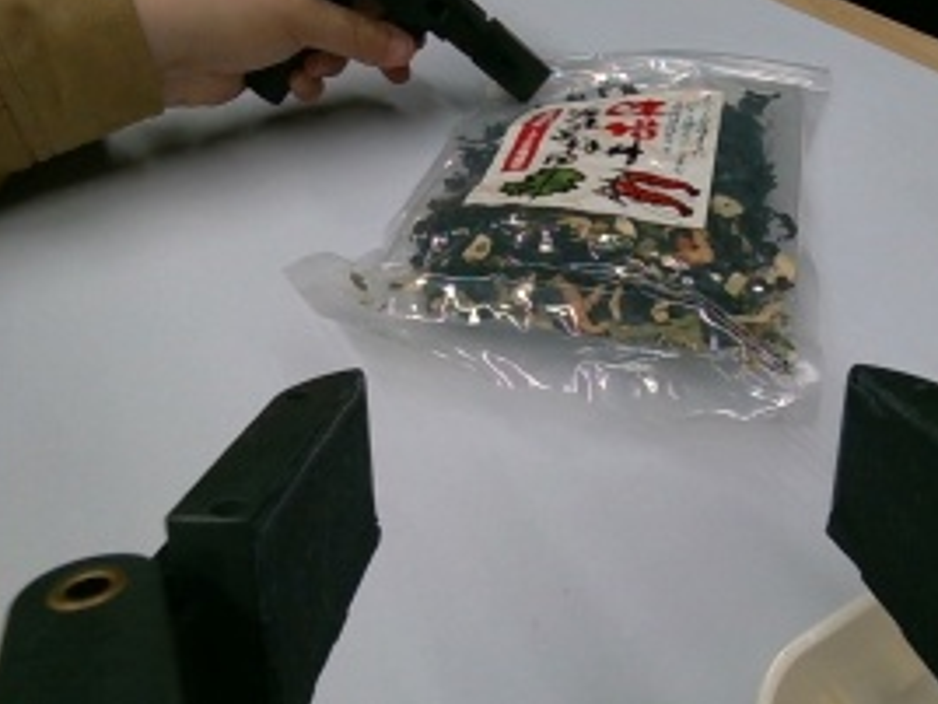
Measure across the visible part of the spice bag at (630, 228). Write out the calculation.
Physical size ≈ 17.0 cm
Edges: (400, 212), (795, 240)
Apparent size = √((795 − 400)² + (240 − 212)²) = 396 px
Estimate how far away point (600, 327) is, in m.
0.277
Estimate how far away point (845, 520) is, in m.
0.098
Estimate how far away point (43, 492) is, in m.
0.261
